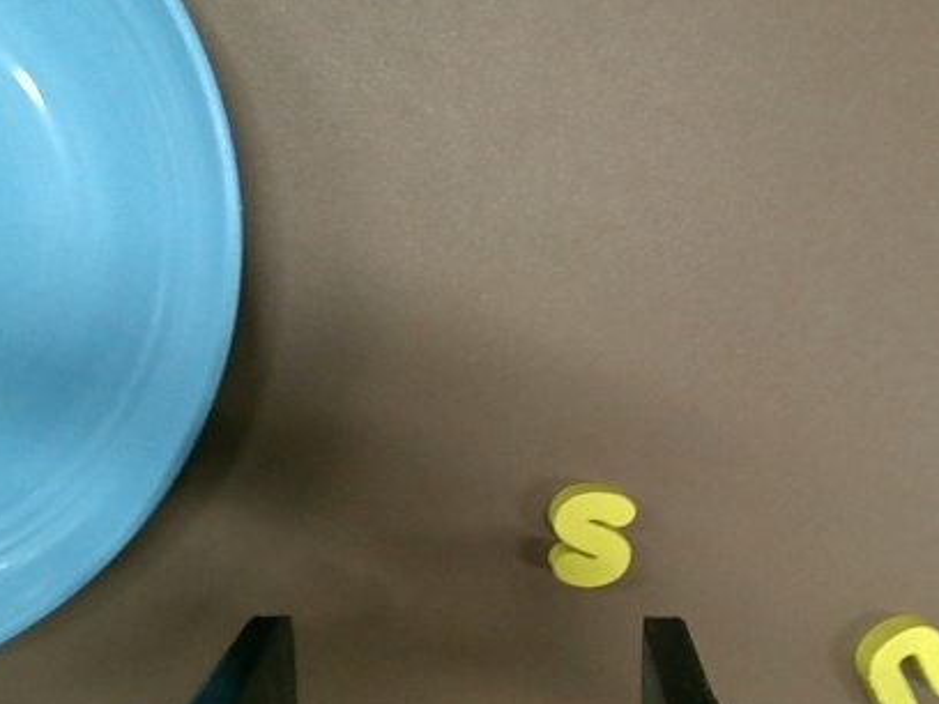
EE-frame delta to the blue plate at (x=12, y=189)	10.1 centimetres left, 8.8 centimetres up, 3.7 centimetres forward.
